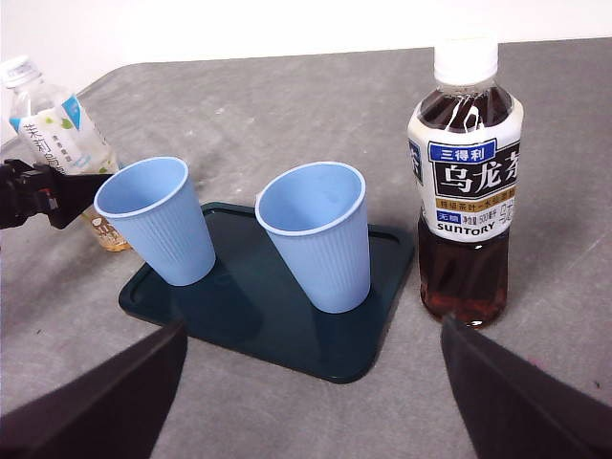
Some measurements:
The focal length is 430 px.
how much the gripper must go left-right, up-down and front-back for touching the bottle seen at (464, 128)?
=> 7.6 centimetres to the right, then 4.0 centimetres up, then 11.8 centimetres forward.
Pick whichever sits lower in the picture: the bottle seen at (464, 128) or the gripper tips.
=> The gripper tips.
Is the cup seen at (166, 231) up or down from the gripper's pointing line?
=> Down.
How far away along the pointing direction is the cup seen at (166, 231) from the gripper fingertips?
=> 24.2 centimetres.
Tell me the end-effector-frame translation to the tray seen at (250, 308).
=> 5.8 centimetres to the left, then 13.6 centimetres down, then 23.2 centimetres forward.
